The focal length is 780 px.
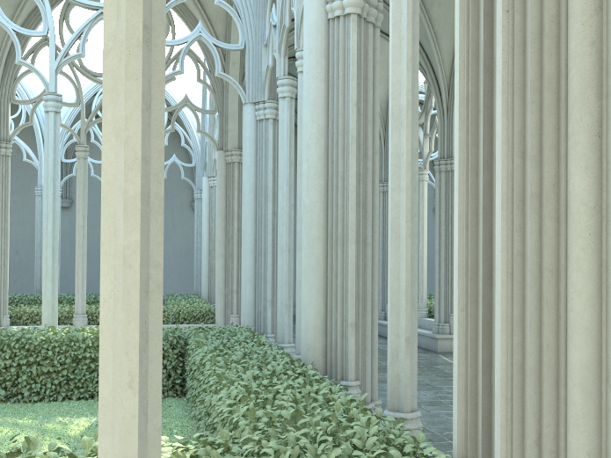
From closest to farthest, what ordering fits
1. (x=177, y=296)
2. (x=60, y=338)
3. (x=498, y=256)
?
(x=498, y=256) < (x=60, y=338) < (x=177, y=296)

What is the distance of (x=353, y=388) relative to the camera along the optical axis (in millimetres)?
6297

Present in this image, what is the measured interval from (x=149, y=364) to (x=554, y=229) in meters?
1.49

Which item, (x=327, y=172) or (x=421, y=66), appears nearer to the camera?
(x=327, y=172)

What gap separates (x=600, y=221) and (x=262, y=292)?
8442 millimetres

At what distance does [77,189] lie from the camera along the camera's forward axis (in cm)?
1521

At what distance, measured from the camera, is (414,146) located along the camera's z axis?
5.08 m

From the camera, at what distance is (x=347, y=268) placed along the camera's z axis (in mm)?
6380

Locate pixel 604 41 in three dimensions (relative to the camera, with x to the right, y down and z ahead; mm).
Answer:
(1046, -655, 2724)

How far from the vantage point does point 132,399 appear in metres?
2.50

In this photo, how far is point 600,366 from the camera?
8.75 ft

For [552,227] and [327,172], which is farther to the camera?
[327,172]

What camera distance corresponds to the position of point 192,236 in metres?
28.1

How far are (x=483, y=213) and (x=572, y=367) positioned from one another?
0.77 meters

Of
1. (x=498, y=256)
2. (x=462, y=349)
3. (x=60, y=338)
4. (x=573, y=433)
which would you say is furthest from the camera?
(x=60, y=338)

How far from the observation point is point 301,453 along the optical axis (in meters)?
3.51

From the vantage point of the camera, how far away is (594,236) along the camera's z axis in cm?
268

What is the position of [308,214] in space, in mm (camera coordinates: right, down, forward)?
(23, -117, 6577)

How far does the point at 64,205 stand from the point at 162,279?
25769 millimetres

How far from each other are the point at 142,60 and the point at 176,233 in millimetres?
25791

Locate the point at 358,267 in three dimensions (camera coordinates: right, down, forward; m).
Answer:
(0.44, 0.32, 6.45)

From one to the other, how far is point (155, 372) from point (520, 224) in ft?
4.56

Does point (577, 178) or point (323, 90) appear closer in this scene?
point (577, 178)
